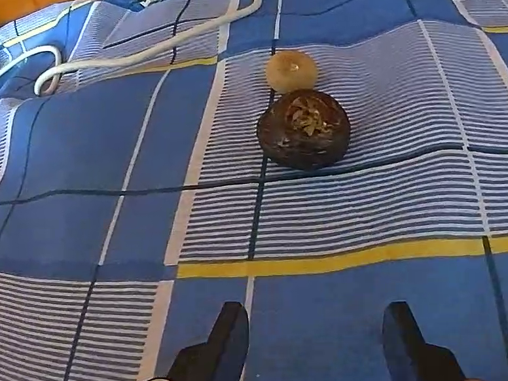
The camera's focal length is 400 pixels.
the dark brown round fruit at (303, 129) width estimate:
4.2 centimetres
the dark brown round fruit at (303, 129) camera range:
17.0 centimetres
